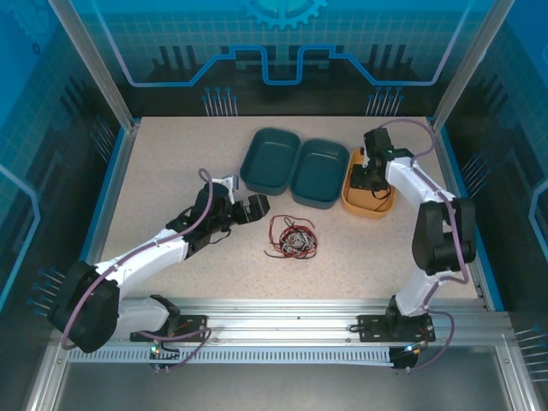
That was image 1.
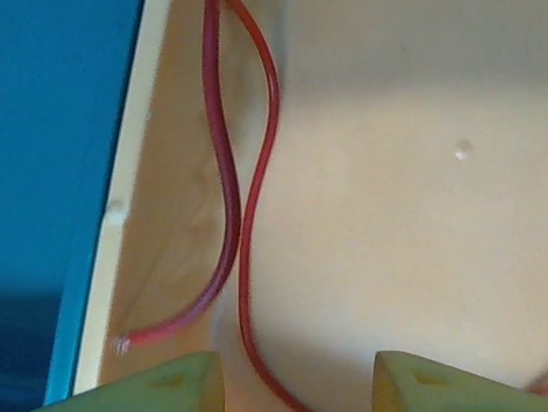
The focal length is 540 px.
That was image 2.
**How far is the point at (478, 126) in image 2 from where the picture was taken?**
0.163 meters

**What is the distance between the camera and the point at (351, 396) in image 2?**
0.179 meters

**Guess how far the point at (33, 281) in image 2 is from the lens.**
0.191 meters

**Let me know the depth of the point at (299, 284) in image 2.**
0.177 meters

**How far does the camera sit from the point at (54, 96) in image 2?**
0.182 meters

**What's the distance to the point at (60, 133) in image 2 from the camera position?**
0.183 meters

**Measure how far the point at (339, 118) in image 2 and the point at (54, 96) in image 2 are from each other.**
0.097 meters

